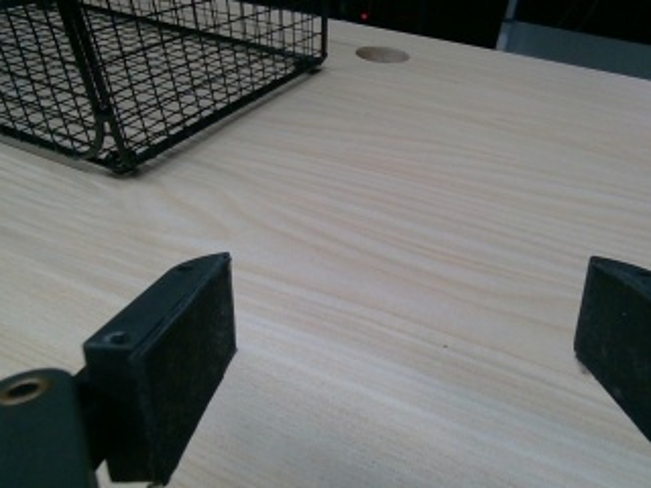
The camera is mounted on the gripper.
Say which is more distant from the camera: the surface at (129, 253) or the surface at (430, 192).
=> the surface at (430, 192)
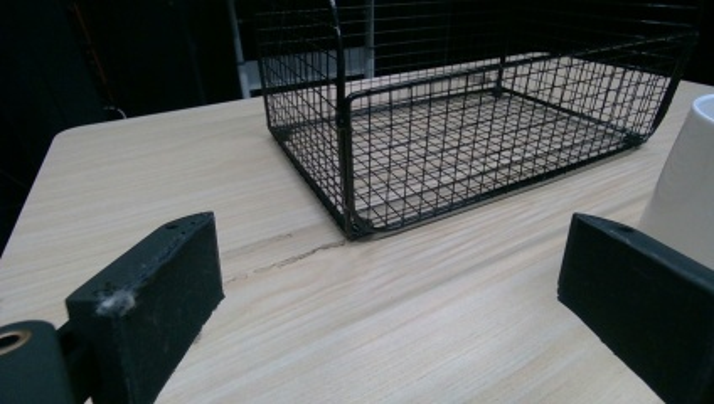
Say which is more distant from the camera: the surface at (477, 180) or the surface at (246, 303).
=> the surface at (477, 180)
